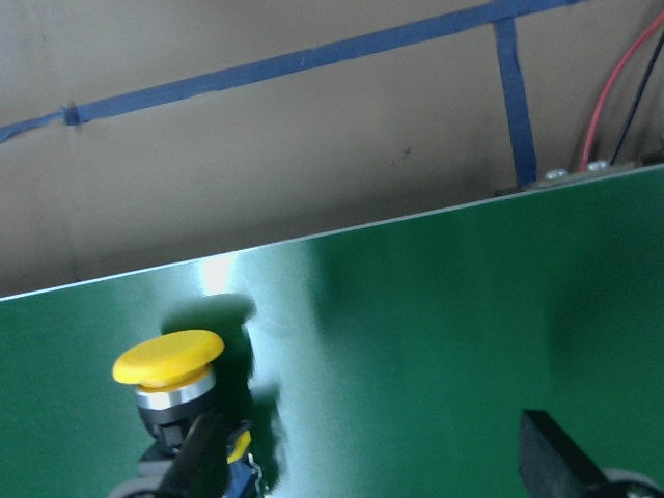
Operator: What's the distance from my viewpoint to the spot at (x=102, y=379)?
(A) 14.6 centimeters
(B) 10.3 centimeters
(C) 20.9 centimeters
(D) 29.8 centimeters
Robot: C
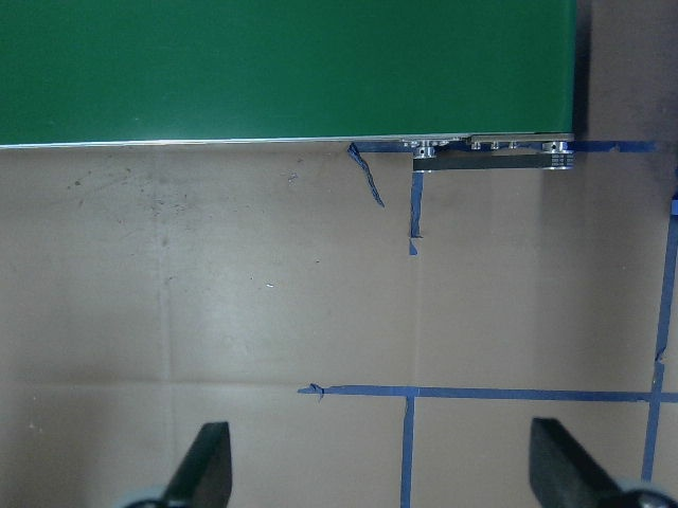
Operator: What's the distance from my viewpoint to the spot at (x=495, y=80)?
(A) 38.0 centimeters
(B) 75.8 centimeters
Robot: A
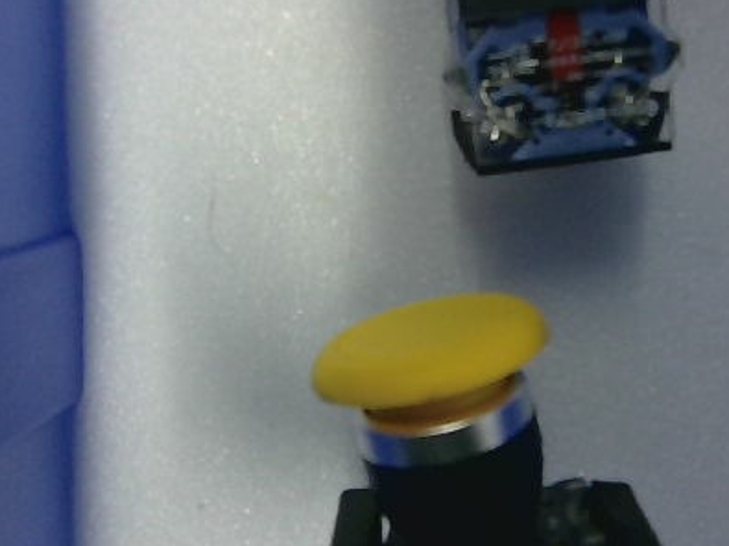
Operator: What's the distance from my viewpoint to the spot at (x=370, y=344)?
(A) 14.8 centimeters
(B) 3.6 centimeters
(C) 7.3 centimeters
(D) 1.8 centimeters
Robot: A
